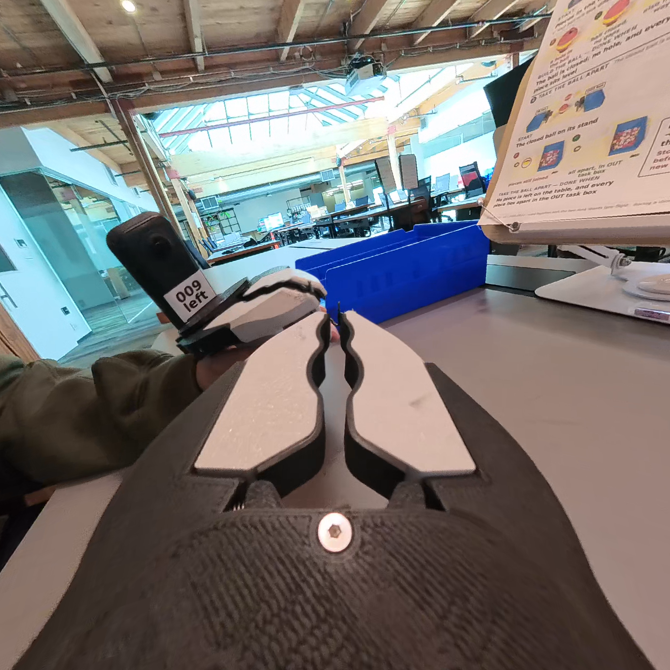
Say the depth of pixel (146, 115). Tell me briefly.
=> Roughly 4.44 metres.
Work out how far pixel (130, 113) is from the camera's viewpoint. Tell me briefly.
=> 4.06 metres from the camera.
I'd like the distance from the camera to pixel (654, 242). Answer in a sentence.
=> Pixel (654, 242) sits about 0.24 metres away.
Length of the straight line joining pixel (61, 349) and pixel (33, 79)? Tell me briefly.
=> 3.42 metres
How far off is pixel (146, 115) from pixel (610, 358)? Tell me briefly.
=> Straight line: 6.30 metres.
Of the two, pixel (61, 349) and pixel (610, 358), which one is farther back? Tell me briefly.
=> Farther: pixel (61, 349)
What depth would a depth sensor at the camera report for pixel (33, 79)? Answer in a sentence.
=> It's about 3.58 metres away.
